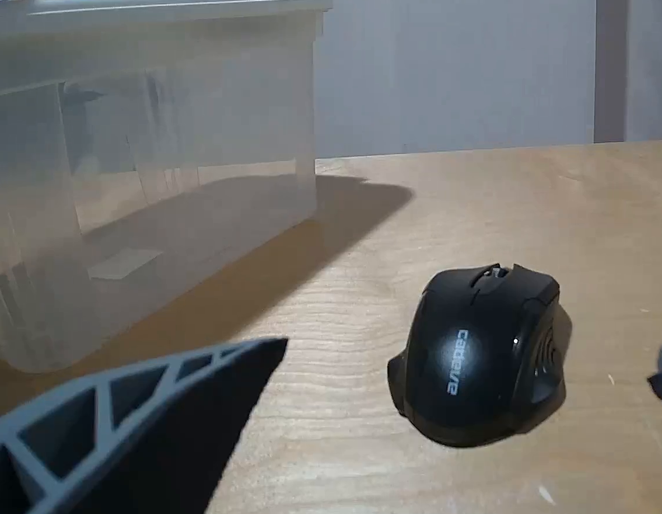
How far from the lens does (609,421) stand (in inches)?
8.29

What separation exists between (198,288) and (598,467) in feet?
0.846

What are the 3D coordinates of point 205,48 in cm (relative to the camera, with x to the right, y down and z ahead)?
(-7.3, -11.5, 32.0)

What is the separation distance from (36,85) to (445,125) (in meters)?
1.284

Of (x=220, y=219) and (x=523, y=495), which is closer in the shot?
(x=523, y=495)

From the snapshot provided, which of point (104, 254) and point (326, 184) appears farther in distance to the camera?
point (326, 184)

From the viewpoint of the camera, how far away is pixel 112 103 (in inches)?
11.13

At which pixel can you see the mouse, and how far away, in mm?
(483, 352), 221 mm

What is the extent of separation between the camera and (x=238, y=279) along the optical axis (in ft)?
1.239

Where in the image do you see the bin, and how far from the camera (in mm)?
(90,160), 282 mm

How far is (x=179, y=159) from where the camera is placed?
1.079 feet

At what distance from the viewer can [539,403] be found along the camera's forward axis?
8.80 inches

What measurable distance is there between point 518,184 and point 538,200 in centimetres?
4.1

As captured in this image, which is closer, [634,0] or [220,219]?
[220,219]

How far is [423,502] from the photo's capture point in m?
0.196

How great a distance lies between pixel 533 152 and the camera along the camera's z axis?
56.7 centimetres

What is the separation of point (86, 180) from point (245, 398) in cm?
21.4

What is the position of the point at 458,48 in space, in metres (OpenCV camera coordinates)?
(0.301, -0.517, 1.351)

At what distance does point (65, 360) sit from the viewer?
300 millimetres
